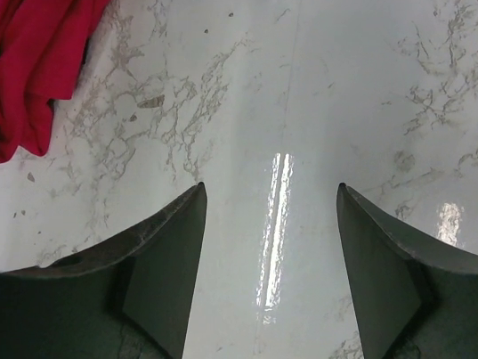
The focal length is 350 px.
Along the gripper's forward direction, how far do the fingertips have left to the cloth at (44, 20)?
[A] 7.3 cm
[B] 15.6 cm
B
How far to the left or right of where the gripper is pointing is the cloth?
[A] left by 16.8 cm
[B] right by 16.8 cm
A
